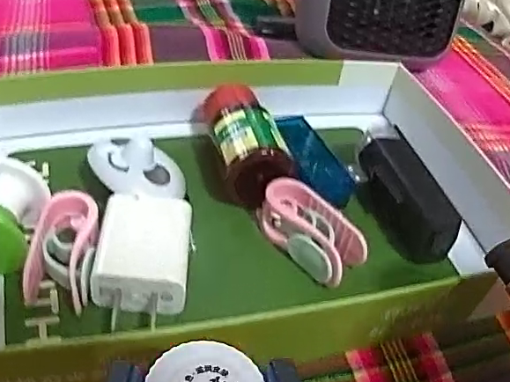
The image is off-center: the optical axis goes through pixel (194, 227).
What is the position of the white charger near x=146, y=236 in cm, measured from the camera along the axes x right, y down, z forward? (-1.8, 0.0, 19.1)
